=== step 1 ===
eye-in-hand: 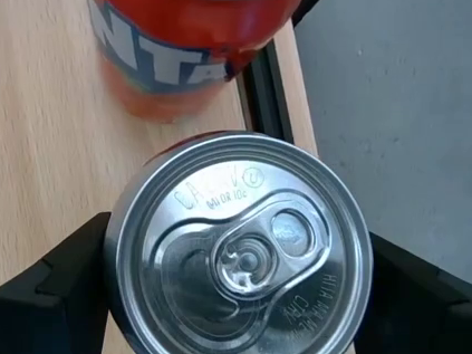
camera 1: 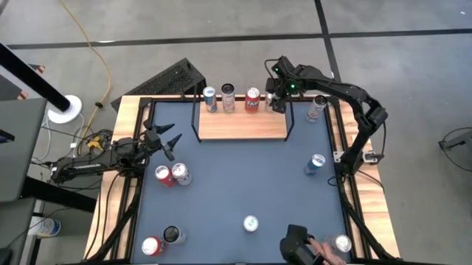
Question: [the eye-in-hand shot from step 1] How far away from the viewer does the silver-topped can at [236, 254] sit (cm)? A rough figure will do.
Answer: About 8 cm.

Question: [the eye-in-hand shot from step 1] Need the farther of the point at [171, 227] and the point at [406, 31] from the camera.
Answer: The point at [406, 31].

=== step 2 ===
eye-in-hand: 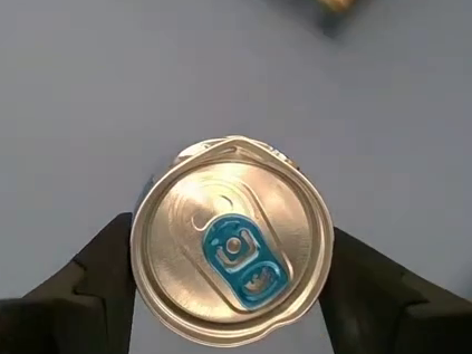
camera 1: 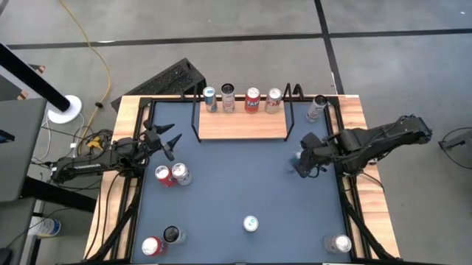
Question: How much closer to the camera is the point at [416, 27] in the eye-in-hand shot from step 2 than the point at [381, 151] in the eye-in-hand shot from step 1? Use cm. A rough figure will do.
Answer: 87 cm.

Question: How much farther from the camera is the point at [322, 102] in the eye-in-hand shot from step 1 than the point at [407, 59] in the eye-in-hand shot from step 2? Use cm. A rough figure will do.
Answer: 83 cm.

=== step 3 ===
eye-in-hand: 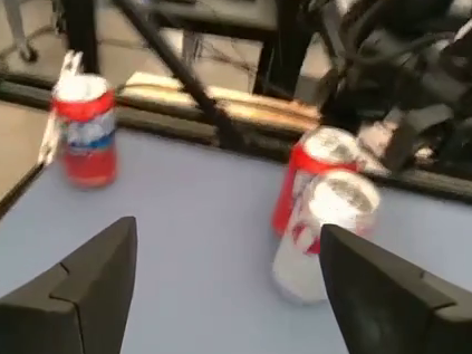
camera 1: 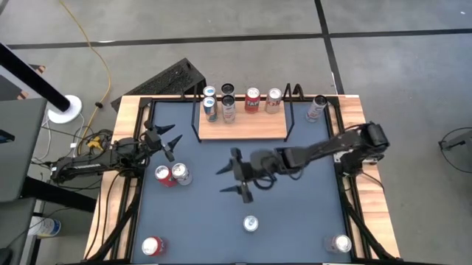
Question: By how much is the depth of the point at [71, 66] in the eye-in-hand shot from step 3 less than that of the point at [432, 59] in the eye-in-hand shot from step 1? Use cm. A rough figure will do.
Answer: 77 cm.

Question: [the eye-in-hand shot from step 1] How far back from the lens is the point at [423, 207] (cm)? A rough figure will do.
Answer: About 117 cm.

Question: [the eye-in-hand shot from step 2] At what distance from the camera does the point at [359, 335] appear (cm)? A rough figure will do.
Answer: About 8 cm.

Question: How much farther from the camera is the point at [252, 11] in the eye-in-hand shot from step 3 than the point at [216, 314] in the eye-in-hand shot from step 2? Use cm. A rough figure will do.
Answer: 75 cm.

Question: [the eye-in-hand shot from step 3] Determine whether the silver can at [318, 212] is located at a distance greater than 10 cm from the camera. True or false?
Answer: True.

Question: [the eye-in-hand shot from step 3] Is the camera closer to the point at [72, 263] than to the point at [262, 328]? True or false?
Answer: True.

